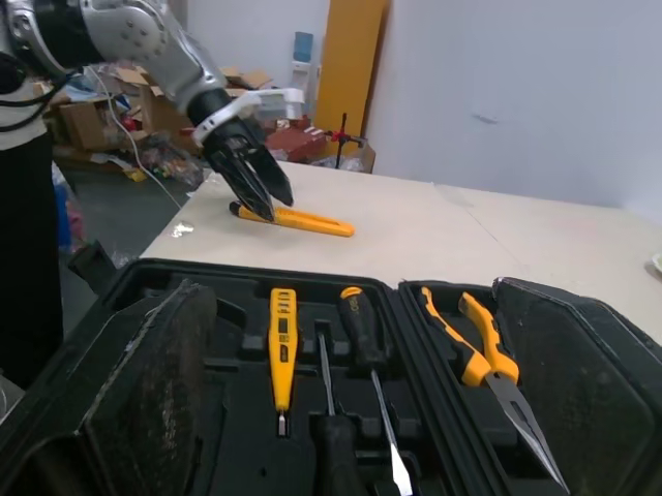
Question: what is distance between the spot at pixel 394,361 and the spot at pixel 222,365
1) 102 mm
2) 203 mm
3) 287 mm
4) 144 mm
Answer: 1)

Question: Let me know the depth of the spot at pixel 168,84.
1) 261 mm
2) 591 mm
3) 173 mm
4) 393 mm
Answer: 4)

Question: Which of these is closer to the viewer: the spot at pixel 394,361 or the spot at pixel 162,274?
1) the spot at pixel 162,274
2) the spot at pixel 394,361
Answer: 2)

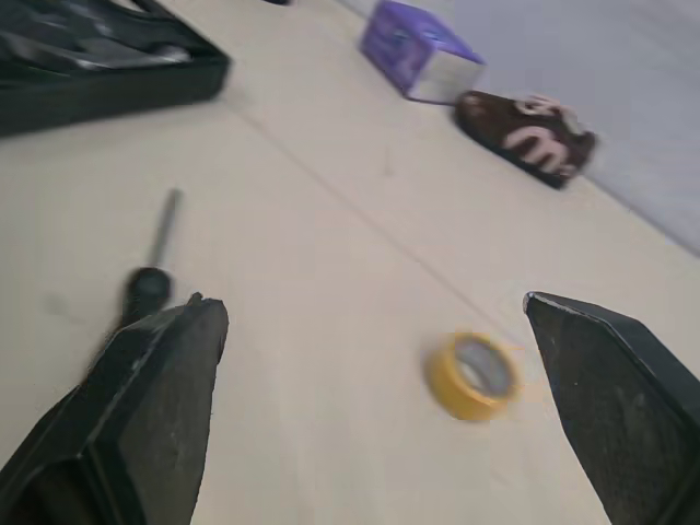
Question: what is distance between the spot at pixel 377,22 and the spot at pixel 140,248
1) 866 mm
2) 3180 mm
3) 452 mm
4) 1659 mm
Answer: 3)

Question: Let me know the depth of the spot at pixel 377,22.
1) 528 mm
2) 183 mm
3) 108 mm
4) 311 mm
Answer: 1)

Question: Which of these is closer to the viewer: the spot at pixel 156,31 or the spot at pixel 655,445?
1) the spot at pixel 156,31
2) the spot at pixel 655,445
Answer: 2)

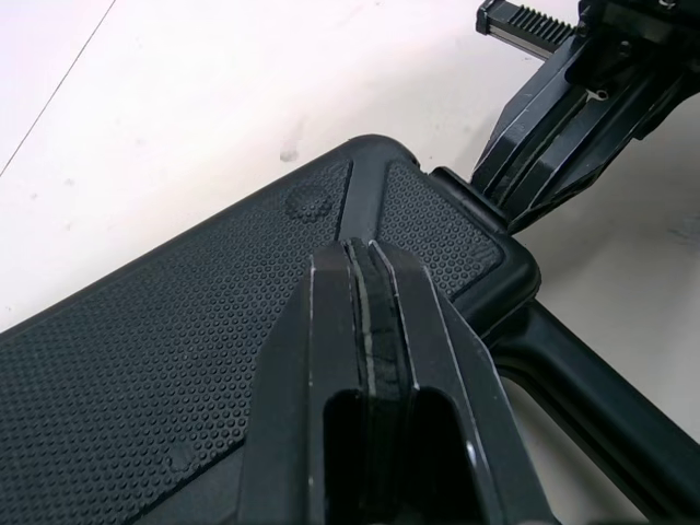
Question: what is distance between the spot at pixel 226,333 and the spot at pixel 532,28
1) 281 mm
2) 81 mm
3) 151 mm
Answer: 3)

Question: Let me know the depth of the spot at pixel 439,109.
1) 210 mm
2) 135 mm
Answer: 1)

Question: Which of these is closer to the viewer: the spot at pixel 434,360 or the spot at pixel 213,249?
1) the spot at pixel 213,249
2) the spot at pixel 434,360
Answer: 2)

